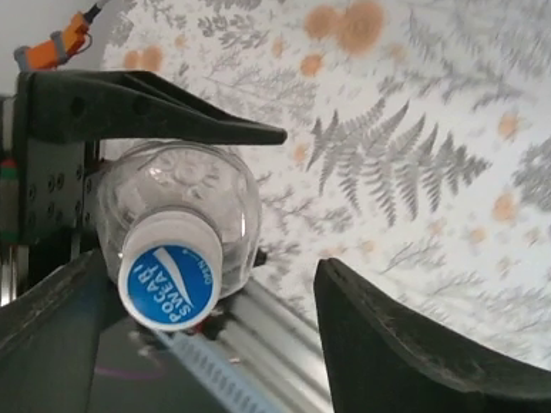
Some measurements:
Could you estimate how far the white cap at <171, 274> is from the camera in meters? Leave out the unit.
0.156

I'd like to know the width of the white cap at <171, 274>. Answer in meters. Leave out the unit.
0.028

